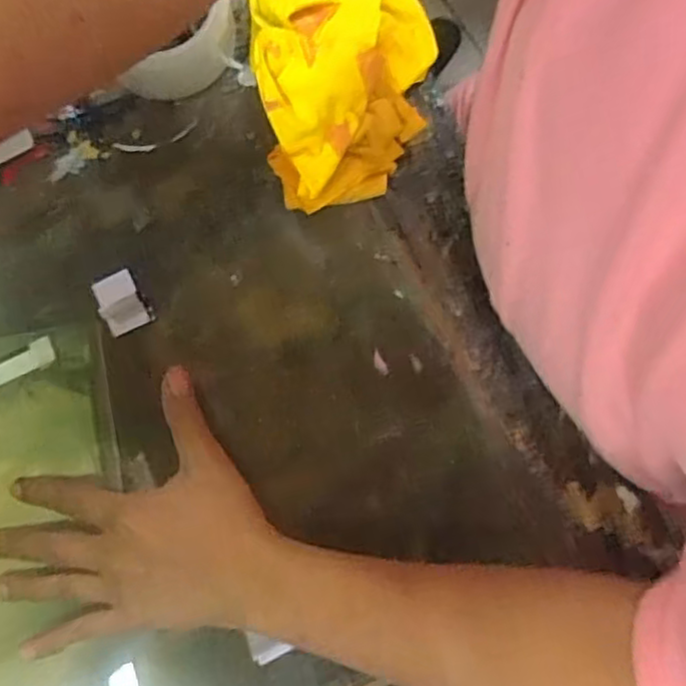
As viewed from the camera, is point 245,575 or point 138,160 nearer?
point 245,575

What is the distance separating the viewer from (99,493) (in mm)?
408

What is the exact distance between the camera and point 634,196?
10.70 inches

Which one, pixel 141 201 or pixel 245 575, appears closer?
pixel 245 575

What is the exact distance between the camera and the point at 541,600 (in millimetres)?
365

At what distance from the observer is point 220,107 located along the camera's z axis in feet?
1.52

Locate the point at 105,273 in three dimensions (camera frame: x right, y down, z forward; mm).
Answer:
(-164, -48, 443)

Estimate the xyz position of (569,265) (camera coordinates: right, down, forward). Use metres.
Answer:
(0.109, -0.039, 0.329)

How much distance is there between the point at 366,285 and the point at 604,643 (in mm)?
251

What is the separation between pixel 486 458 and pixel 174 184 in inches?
11.30

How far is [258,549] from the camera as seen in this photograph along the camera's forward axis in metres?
0.39

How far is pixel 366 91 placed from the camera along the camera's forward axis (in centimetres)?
43.2

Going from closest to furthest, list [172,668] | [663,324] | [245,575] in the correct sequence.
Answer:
[663,324] < [245,575] < [172,668]

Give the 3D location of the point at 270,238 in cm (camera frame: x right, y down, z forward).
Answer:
(-5.2, -7.4, 46.0)

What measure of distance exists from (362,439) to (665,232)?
0.26 metres

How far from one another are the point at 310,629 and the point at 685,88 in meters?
0.31

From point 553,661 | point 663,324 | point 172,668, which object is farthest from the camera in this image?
point 172,668

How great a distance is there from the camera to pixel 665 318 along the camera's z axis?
282 mm

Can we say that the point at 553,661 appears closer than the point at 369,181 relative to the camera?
Yes

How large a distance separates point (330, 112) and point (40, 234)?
0.22 meters

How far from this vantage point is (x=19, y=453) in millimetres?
582

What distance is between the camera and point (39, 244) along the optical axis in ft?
1.46

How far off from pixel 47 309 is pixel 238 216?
0.478 ft
